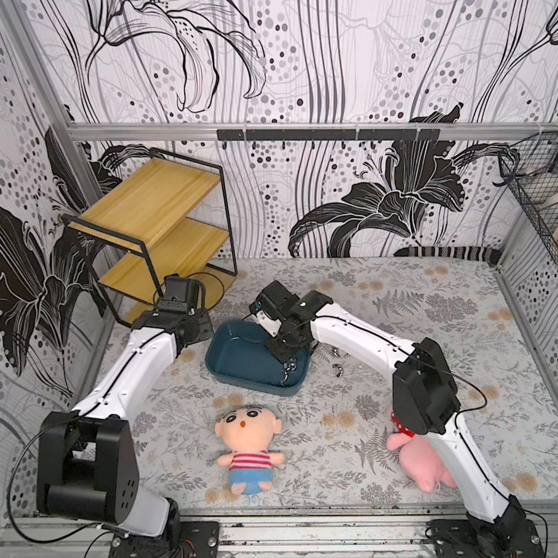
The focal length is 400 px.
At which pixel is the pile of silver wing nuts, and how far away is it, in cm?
(289, 367), 98.7 cm
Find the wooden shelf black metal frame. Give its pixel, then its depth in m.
(153, 224), 0.827 m
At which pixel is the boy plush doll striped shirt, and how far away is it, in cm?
(248, 431), 81.6 cm
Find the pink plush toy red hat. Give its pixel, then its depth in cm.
(420, 457), 78.1 cm
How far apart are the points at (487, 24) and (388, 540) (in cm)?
103.2
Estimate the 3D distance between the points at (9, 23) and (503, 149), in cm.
108.9
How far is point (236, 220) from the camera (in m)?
1.164
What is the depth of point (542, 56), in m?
0.834
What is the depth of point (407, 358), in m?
0.598
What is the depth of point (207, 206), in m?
1.130
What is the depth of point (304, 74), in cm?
86.0
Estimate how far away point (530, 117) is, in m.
0.939
